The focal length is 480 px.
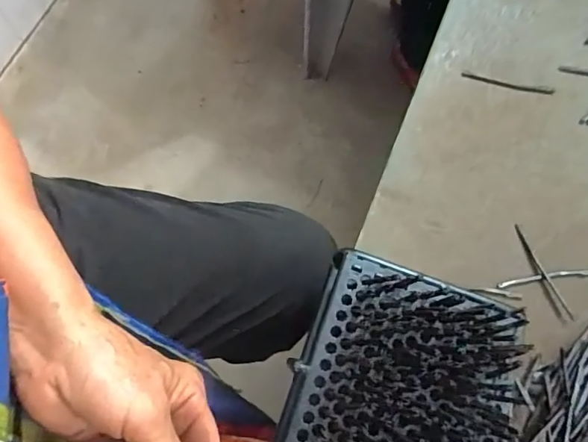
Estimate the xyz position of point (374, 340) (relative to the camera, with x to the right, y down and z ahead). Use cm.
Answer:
(5.6, 8.3, 33.3)

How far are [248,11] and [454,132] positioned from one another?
85.7cm

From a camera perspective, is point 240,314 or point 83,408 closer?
point 83,408

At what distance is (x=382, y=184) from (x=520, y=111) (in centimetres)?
16.7

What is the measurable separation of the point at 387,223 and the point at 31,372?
0.995ft

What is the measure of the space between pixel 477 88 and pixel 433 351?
289 millimetres

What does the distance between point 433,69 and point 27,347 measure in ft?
1.393

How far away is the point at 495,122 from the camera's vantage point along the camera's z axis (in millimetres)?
480

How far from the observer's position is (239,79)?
107.3 centimetres

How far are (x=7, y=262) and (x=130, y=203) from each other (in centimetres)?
16.2

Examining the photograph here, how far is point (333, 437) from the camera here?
1.029 feet

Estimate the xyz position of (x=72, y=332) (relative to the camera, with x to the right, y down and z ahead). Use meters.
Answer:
(-0.117, 0.059, 0.251)

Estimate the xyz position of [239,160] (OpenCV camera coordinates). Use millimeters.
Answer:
(-122, -134, 1067)

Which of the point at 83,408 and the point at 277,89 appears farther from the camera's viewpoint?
the point at 277,89

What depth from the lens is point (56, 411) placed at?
0.829 ft

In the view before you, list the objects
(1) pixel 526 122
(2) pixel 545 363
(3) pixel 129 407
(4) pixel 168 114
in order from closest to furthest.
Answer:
(3) pixel 129 407 < (2) pixel 545 363 < (1) pixel 526 122 < (4) pixel 168 114

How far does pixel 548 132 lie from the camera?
0.477 metres

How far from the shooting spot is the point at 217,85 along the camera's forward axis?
3.495 feet

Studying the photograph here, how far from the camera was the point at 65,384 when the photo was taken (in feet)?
0.808

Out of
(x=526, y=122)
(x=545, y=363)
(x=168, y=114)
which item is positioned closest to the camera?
(x=545, y=363)

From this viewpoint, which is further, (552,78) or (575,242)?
(552,78)

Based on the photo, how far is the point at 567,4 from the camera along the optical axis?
0.516 metres

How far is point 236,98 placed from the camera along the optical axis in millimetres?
1073
